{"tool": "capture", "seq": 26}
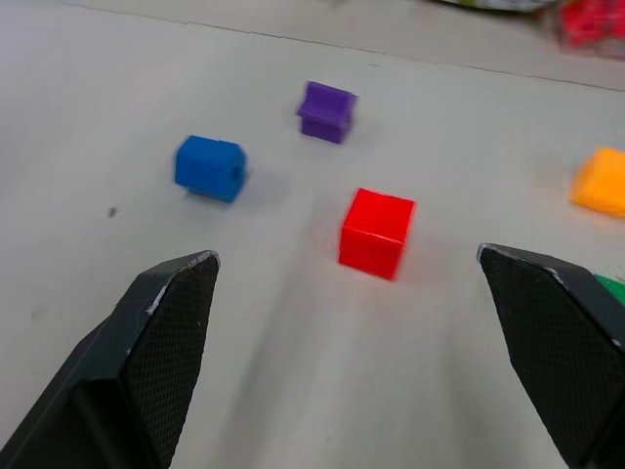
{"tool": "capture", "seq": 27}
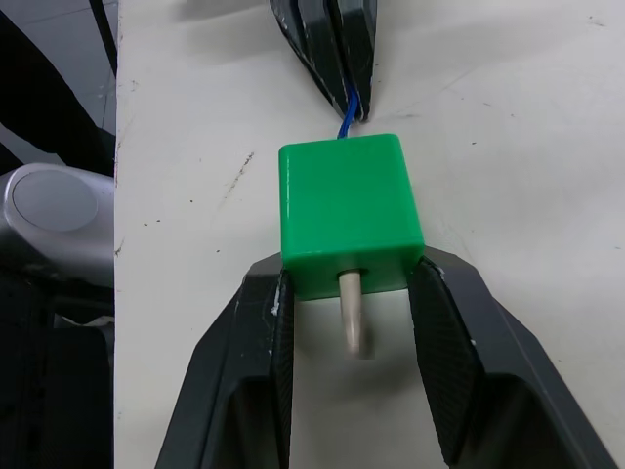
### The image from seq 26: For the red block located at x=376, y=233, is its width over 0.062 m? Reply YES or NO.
NO.

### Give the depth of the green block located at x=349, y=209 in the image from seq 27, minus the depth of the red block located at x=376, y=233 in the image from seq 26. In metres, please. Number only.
-0.085

